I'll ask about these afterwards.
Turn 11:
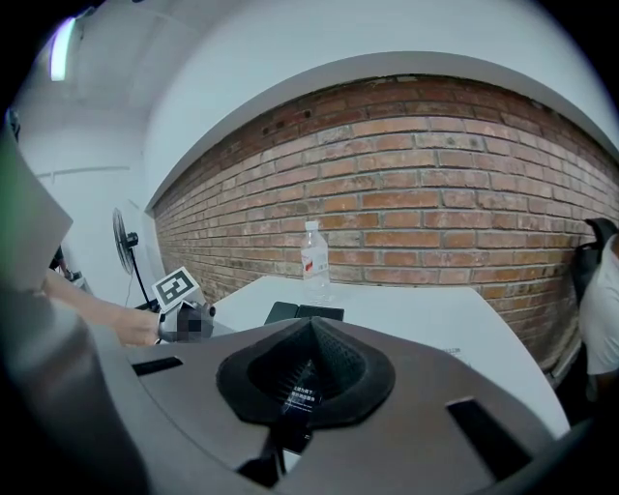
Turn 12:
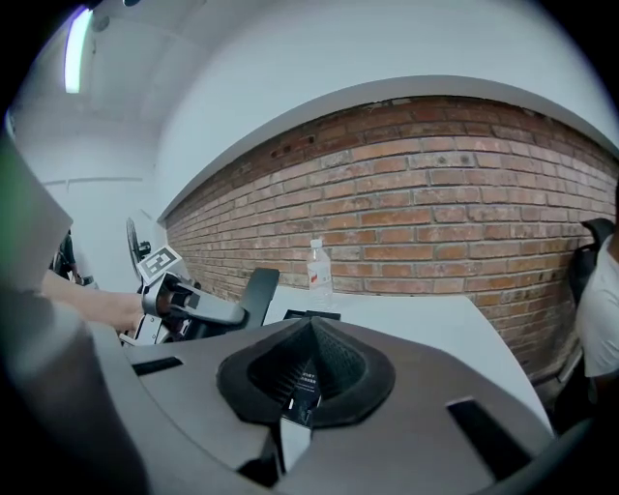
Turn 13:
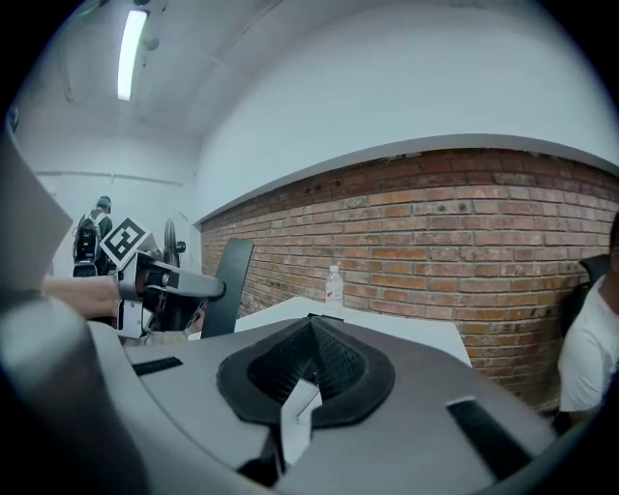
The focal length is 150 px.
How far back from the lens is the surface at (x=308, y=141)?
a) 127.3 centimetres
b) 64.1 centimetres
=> b
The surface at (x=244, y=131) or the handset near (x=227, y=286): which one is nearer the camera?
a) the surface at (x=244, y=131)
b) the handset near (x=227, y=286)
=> b
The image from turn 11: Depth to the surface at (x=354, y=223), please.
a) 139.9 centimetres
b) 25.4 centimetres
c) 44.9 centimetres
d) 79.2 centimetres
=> c
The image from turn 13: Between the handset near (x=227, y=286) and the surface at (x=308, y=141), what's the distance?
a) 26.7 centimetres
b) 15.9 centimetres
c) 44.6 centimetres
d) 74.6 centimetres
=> d
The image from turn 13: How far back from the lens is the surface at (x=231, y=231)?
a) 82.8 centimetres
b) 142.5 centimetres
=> b
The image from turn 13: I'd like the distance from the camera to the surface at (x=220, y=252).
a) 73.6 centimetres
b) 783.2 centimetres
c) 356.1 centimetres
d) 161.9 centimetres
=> d
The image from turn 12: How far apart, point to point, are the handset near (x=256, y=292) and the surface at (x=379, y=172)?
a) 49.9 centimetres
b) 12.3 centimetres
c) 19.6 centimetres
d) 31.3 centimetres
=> a
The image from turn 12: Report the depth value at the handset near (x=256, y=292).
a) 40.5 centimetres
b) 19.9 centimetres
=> b
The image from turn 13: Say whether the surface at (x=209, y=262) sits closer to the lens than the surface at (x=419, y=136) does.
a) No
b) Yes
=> a
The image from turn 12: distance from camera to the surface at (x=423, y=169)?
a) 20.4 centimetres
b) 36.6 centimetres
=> b
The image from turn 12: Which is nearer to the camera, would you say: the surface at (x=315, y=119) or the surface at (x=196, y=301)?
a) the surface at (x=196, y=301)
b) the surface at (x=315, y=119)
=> a
